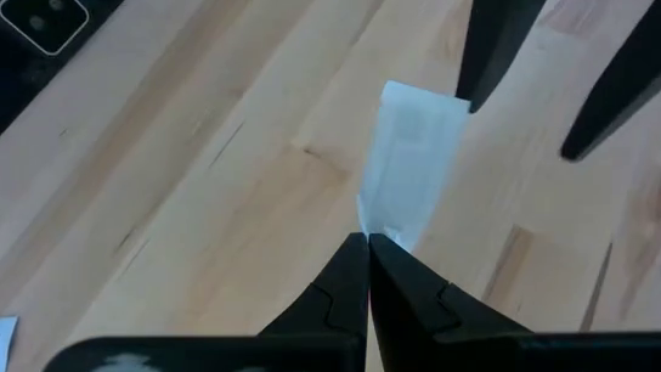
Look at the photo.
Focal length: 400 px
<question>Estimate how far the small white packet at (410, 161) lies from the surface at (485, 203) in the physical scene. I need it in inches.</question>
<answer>Close to 4.5 in.</answer>
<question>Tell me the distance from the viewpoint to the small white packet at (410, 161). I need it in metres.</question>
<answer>The small white packet at (410, 161) sits about 0.109 m away.</answer>
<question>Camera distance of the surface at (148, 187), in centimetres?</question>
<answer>Looks like 23.9 cm.</answer>
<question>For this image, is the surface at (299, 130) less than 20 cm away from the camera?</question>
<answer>No</answer>
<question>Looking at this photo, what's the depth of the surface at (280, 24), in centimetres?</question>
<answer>Close to 27.5 cm.</answer>
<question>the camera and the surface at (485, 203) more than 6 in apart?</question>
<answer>Yes</answer>
